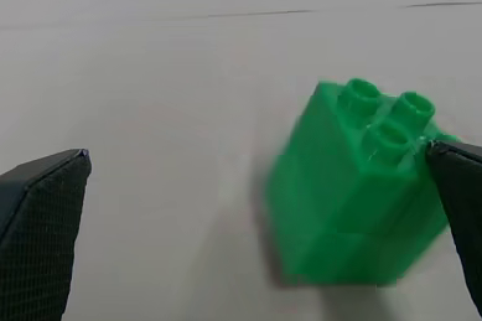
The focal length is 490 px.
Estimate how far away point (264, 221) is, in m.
0.14
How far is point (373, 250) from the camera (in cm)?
11.4
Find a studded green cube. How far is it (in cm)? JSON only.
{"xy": [354, 203], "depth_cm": 10.3}
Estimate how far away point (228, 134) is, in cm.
16.9
